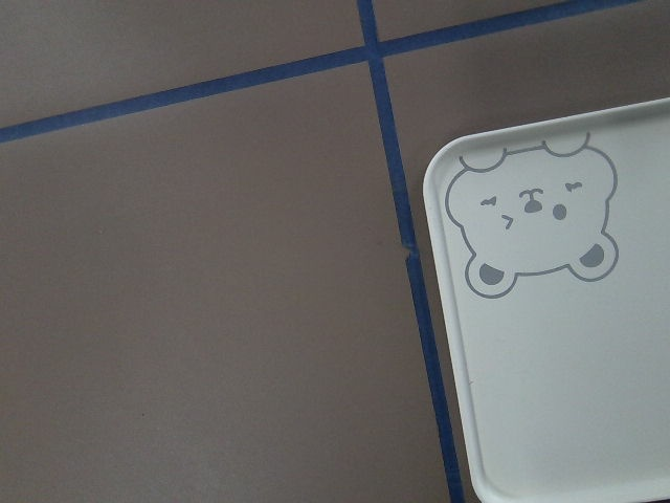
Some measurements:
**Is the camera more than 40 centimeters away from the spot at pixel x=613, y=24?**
No

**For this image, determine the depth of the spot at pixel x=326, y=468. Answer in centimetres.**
The camera is separated from the spot at pixel x=326, y=468 by 35.5 centimeters.

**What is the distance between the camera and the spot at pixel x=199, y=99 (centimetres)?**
Looking through the camera, the spot at pixel x=199, y=99 is about 33.6 centimeters away.

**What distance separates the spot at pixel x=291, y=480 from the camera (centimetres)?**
The spot at pixel x=291, y=480 appears at a camera distance of 35.8 centimeters.

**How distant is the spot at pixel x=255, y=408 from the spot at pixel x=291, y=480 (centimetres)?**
The distance of the spot at pixel x=291, y=480 from the spot at pixel x=255, y=408 is about 6.0 centimeters.

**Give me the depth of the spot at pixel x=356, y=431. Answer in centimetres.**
In this image, the depth of the spot at pixel x=356, y=431 is roughly 35.2 centimeters.

